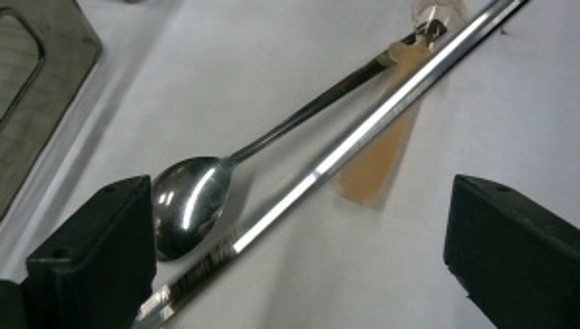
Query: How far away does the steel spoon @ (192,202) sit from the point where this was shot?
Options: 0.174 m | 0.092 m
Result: 0.174 m
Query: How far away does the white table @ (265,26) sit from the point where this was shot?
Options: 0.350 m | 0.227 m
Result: 0.227 m
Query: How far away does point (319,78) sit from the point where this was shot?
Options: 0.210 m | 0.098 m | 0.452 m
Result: 0.210 m
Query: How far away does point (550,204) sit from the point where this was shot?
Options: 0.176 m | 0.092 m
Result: 0.176 m
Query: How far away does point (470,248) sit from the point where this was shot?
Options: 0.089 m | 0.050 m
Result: 0.089 m
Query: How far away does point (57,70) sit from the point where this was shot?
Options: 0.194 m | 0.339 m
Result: 0.194 m
